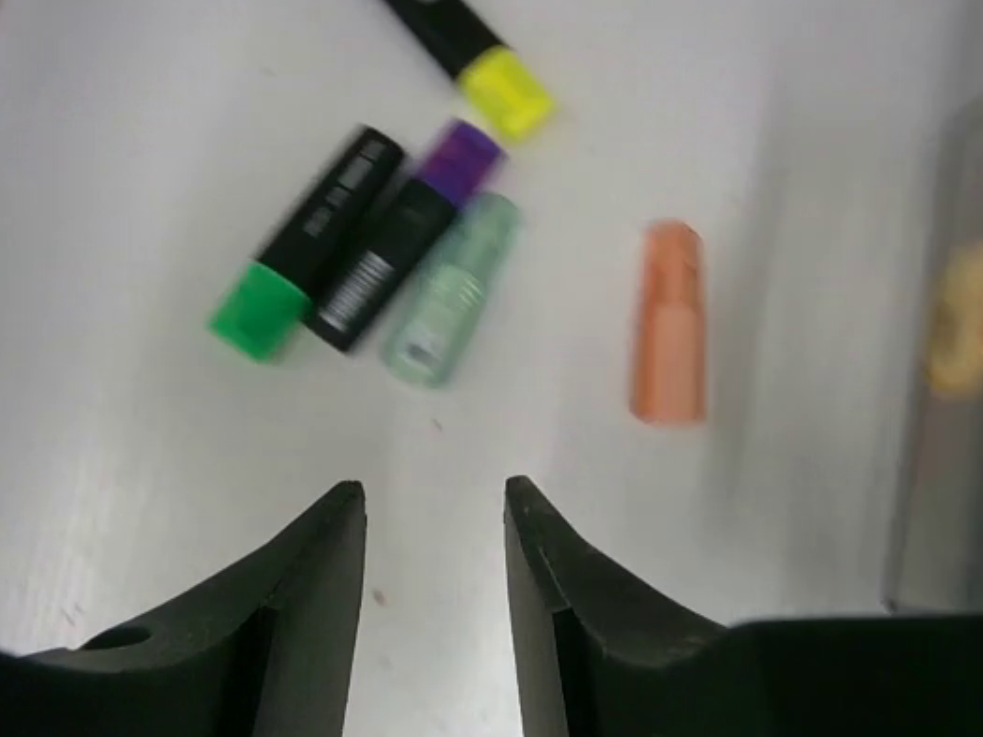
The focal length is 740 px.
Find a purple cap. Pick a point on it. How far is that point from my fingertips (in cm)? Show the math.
Where the fingertips would meet: at (434, 497), depth ~ 14.9 cm
Purple cap: at (459, 163), depth ~ 29.2 cm
Ahead = object depth - fingertip depth = 29.2 - 14.9 = 14.3 cm
Right of the fingertips ~ 0.5 cm
Down from the fingertips ~ -11.3 cm
Straight-line distance = sqrt(ahead**2 + right**2 + down**2) = sqrt(14.3**2 + 0.5**2 + (-11.3)**2) = 18.2 cm
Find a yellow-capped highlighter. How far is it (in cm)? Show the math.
Location: (487, 70)
Edges: (431, 54), (475, 13)
Size in the image = sqrt((475 - 431)**2 + (54 - 13)**2) = 60 px
True size ~ 2.4 cm
Depth = focal length * true size / size in the image = 740 * 2.4 / 60 = 29.6 cm
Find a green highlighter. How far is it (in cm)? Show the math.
Location: (425, 348)
Edges: (408, 380), (502, 199)
Size in the image = sqrt((502 - 408)**2 + (380 - 199)**2) = 204 px
True size ~ 8.4 cm
Depth = focal length * true size / size in the image = 740 * 8.4 / 204 = 30.5 cm
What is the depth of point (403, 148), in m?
0.297
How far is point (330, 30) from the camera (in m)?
0.309
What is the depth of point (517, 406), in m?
0.297
